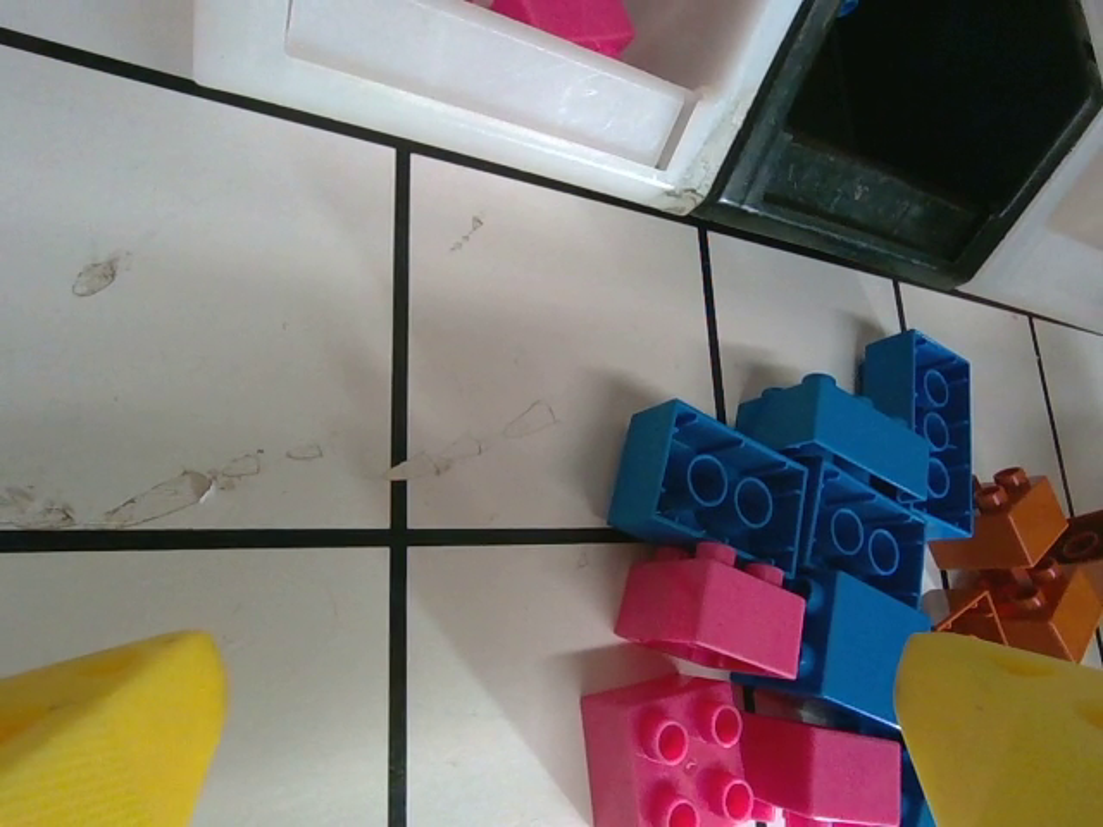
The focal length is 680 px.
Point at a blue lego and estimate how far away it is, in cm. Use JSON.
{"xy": [695, 481], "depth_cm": 17.6}
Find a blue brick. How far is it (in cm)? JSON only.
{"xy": [814, 414], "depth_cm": 18.3}
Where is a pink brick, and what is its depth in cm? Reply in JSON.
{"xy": [717, 615], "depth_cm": 15.1}
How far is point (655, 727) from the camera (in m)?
0.146
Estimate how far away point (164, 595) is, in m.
0.128
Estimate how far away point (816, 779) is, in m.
0.155
